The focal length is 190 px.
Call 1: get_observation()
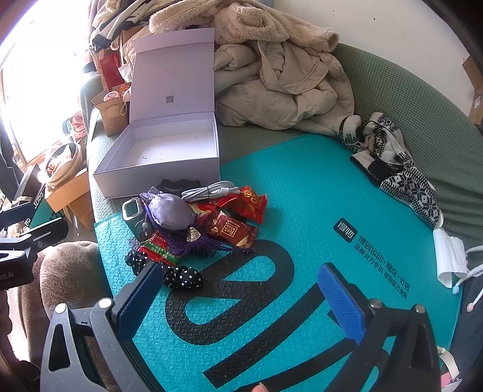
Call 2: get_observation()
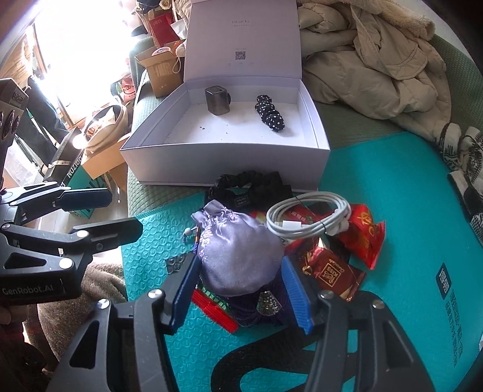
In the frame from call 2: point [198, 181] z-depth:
20.0 cm
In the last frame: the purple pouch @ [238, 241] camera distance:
11.0 cm
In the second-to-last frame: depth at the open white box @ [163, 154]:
36.9 cm
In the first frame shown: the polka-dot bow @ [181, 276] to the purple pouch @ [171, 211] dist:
7.6 cm
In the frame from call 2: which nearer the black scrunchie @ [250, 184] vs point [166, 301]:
Point [166, 301]
